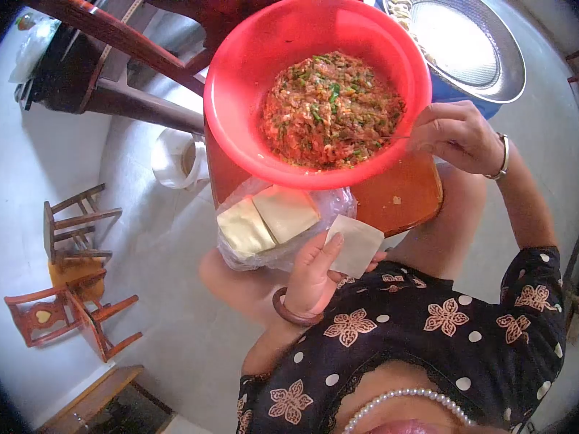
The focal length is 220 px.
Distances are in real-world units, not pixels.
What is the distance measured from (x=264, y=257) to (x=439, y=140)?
27.3 centimetres

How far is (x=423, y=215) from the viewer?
0.345 meters

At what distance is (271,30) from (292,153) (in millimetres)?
230

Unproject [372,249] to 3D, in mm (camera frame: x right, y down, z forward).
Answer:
(103, 40, 262)

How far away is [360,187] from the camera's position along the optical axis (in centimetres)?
36.4

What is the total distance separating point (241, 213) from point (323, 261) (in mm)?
136

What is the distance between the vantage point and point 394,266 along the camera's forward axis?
1.422ft

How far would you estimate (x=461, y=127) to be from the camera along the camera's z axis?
0.144 metres

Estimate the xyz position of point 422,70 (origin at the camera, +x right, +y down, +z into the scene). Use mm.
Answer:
(180, -202, 215)

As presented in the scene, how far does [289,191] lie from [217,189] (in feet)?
0.612

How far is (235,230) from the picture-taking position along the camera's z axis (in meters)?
0.323

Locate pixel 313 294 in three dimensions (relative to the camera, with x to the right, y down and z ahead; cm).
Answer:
(2.9, 9.4, 25.7)

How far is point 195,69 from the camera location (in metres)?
0.344

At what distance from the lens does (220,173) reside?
0.414 m

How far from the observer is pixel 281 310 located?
0.277 metres

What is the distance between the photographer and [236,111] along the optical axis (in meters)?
0.331
